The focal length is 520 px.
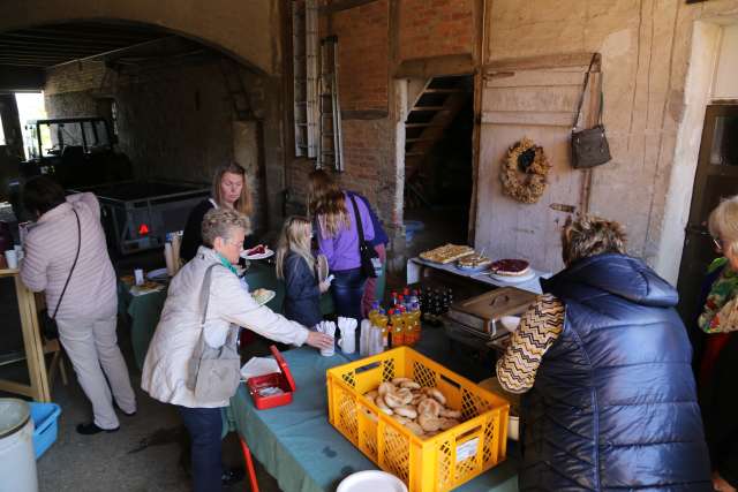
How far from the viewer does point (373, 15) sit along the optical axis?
6.93 m

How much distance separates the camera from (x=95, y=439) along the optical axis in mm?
4152

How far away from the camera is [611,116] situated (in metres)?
4.75

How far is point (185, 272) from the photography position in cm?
266

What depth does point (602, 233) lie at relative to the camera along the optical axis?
6.76ft

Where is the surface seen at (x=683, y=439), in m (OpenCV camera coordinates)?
(1.14, 0.70, 1.90)

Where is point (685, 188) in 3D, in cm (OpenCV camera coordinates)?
(276, -50, 457)

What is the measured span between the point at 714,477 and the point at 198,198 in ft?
27.9

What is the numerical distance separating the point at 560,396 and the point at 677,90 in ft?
11.5

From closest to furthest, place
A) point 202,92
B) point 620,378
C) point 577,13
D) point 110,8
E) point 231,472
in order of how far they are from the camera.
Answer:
point 620,378
point 231,472
point 577,13
point 110,8
point 202,92

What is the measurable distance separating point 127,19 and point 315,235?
15.2 feet

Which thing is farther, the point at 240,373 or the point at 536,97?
the point at 536,97

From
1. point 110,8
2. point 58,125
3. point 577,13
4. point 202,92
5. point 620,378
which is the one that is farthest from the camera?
point 58,125

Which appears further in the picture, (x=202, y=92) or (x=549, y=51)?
(x=202, y=92)

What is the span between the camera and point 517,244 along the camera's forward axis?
579 cm

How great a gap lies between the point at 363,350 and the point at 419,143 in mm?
5908

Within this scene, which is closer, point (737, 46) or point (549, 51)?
point (737, 46)

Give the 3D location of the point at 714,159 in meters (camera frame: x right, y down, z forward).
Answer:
(2.93, -0.73, 4.44)

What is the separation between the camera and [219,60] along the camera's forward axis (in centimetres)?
998

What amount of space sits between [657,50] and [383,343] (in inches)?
135

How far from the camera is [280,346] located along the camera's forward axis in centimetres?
468

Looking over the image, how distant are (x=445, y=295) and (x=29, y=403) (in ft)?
9.76

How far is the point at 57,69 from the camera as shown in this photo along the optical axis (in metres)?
17.8
